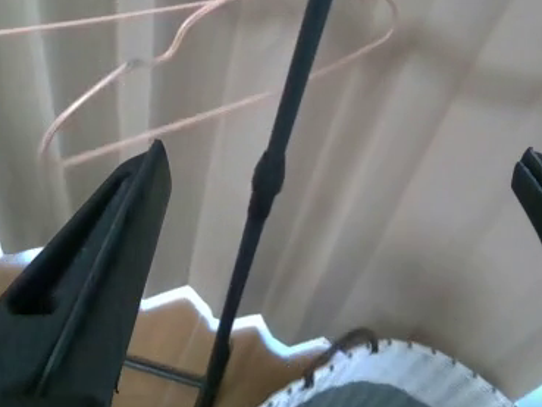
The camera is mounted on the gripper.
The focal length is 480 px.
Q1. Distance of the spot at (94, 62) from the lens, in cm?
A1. 76.9

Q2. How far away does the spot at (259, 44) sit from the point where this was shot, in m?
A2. 0.706

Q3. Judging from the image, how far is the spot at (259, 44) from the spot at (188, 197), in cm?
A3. 38.8

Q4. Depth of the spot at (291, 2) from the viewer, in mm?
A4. 651

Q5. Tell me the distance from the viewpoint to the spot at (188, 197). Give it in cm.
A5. 98.8

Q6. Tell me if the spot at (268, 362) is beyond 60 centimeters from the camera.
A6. Yes.

